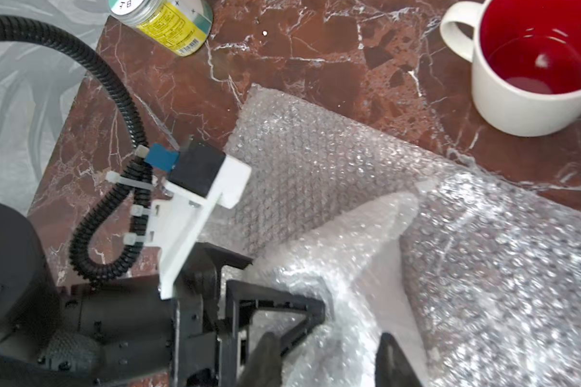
left-right and up-down from the gripper axis to the can at pixel [156, 3] ... left 19 centimeters, then up 7 centimeters
left-right and up-down from the gripper axis to the white mug at pixel [571, 3] ... right 16 centimeters, then up 8 centimeters
left-right and up-down from the gripper axis to the handle at pixel [465, 13] ... right 10 centimeters, then up 7 centimeters
approach-axis distance from the fingertips to the bubble wrap at pixel [554, 306] ... 10 centimeters
fingertip-to-bubble wrap at pixel [554, 306] lateral offset ... right 16 centimeters
the handle at pixel [465, 13] camera depth ... 23 centimeters
